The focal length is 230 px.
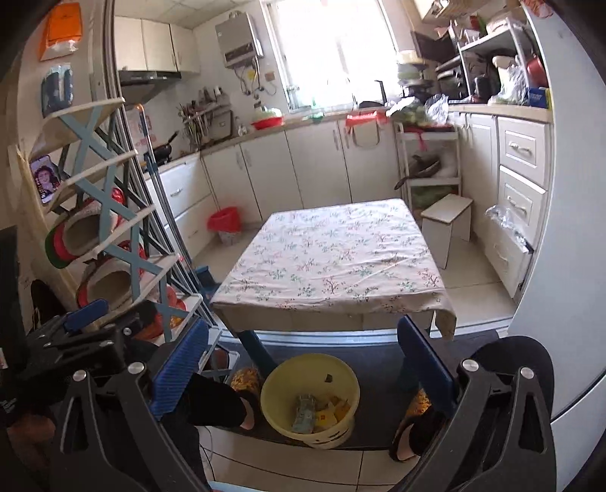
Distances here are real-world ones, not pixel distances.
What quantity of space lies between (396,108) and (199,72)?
1.980 meters

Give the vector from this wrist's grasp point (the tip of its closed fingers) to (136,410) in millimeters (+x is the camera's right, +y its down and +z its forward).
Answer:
(-52, 11, -85)

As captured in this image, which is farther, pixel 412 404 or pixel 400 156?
pixel 400 156

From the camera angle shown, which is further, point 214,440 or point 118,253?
point 214,440

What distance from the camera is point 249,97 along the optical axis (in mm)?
1796

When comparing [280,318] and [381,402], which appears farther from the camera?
[381,402]

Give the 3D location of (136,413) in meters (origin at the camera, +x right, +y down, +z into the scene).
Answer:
(-0.050, 0.048, 0.043)

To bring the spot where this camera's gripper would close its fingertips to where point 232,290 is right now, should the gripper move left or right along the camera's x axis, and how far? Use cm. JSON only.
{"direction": "left", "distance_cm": 16.8}

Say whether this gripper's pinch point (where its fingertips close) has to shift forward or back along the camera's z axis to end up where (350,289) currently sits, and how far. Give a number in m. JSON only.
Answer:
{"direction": "forward", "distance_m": 0.315}

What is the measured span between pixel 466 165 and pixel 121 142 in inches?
64.54

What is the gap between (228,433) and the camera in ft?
1.871

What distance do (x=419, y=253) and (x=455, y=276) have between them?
657mm

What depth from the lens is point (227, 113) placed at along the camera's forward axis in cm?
186.8

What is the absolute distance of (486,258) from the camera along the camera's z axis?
95.1cm

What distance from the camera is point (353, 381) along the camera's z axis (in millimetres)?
443

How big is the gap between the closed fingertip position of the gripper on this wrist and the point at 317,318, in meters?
0.319

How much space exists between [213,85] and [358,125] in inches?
62.96

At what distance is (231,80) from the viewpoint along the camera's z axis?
1.703m

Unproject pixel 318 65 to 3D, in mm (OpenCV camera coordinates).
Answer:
(137, -1700, 1598)

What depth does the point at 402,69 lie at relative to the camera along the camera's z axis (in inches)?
45.92

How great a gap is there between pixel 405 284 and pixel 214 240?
1.721m

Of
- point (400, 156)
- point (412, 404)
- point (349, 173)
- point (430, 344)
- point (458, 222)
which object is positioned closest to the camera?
point (430, 344)

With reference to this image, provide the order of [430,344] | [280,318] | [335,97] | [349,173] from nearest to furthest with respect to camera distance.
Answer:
[430,344] → [280,318] → [349,173] → [335,97]

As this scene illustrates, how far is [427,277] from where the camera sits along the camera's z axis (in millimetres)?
407

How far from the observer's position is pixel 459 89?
994 millimetres

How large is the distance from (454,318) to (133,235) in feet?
2.333

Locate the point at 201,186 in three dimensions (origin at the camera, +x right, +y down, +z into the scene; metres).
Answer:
(-0.822, -0.538, 1.701)
